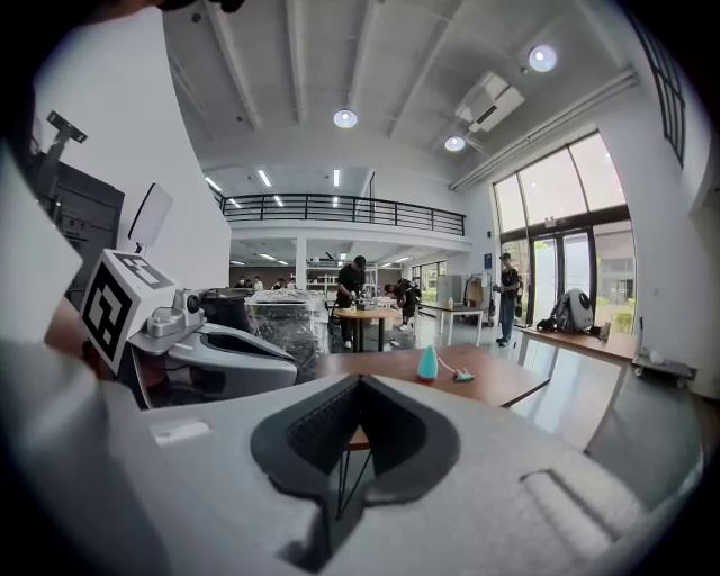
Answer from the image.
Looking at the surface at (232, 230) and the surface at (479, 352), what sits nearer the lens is the surface at (479, 352).
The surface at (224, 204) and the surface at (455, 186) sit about 23.0 feet from each other.
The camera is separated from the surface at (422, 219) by 15.5 feet.
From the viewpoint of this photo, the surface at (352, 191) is 18.8 feet away.
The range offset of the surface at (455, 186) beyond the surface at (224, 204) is 3.8 feet.
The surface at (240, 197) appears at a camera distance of 12.0 feet.
